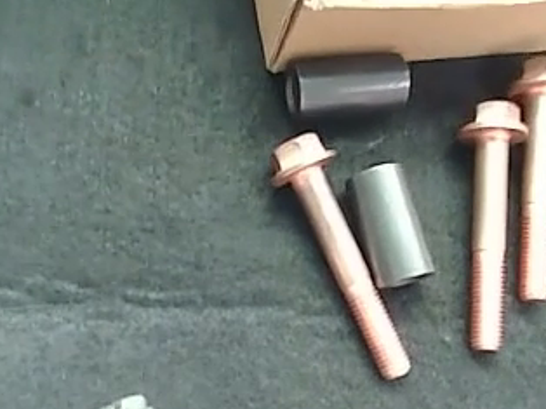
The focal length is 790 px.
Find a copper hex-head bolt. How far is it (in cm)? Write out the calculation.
Position in the image: (301, 157)
Edge pixels: (292, 139), (370, 354)
Apparent size = sqrt((370 - 292)^2 + (354 - 139)^2) = 229 px
True size: about 6.5 cm
Depth = focal length * true size / apparent size = 790 * 6.5 / 229 = 22.4 cm
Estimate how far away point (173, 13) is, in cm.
24.0
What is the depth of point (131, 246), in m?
0.225
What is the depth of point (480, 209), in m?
0.230
